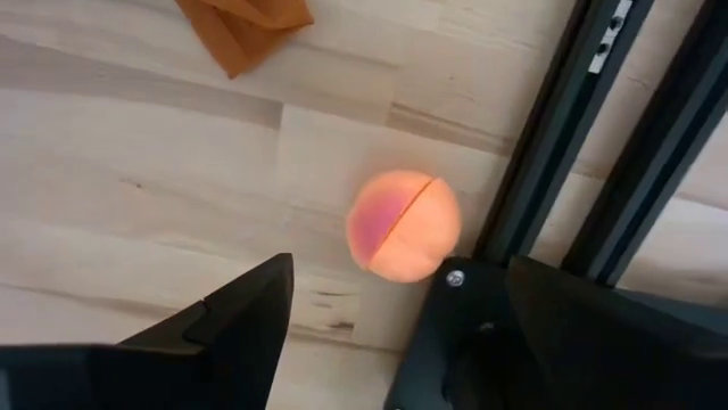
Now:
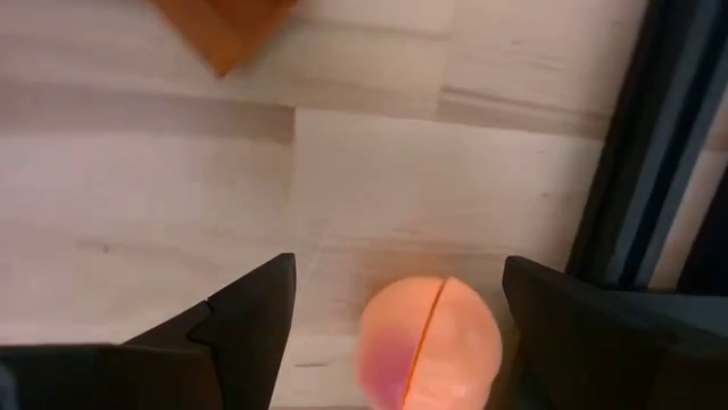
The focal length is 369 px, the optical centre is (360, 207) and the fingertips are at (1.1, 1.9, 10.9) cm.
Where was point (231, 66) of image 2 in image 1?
[240, 71]
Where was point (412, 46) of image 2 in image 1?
[374, 70]
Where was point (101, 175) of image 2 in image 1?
[138, 134]
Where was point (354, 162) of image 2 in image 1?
[323, 148]
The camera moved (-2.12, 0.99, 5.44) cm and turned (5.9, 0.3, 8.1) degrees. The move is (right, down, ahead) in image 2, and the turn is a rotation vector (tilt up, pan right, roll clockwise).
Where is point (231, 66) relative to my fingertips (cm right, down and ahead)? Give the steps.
Match in image 1: (240, 71)
Lens distortion: small
Corrected for the turn = (240, 71) rotated by (-5.9, -0.3, -8.1) degrees = (227, 130)
Shift in y = 130 - 66 = 64 px
Pixels from centre = 130 - 207 = -77 px
Depth = (focal length * move down - pixels from centre * move ahead) / shift = (369 * 0.99 - (-77) * 5.44) / 64 = (365.31 - (-418.88)) / 64 = 784.19 / 64 = 12.3 cm
Right of the camera = (x - centre x) * depth / focal length = (231 - 360) * 12.3 / 369 = -4.3 cm
Down from the camera = (y - centre y) * depth / focal length = (66 - 207) * 12.3 / 369 = -4.7 cm
From the fingertips = (right, down, depth) - fingertips = (-4.3, -4.7, 12.3) - (1.1, 1.9, 10.9) = (-5.4, -6.6, 1.4) cm
If I closed now, would that point be between the fingertips? no
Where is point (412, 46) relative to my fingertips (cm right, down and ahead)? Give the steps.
Match in image 1: (374, 70)
Lens distortion: small
Corrected for the turn = (374, 70) rotated by (-5.9, -0.3, -8.1) degrees = (355, 111)
Shift in y = 111 - 46 = 65 px
Pixels from centre = 111 - 207 = -96 px
Depth = (focal length * move down - pixels from centre * move ahead) / shift = (369 * 0.99 - (-96) * 5.44) / 65 = (365.31 - (-522.24)) / 65 = 887.55 / 65 = 13.7 cm
Right of the camera = (x - centre x) * depth / focal length = (412 - 360) * 13.7 / 369 = 1.9 cm
Down from the camera = (y - centre y) * depth / focal length = (46 - 207) * 13.7 / 369 = -6.0 cm
From the fingertips = (right, down, depth) - fingertips = (1.9, -6.0, 13.7) - (1.1, 1.9, 10.9) = (0.8, -7.9, 2.8) cm
If I closed now, would that point be between the fingertips? no
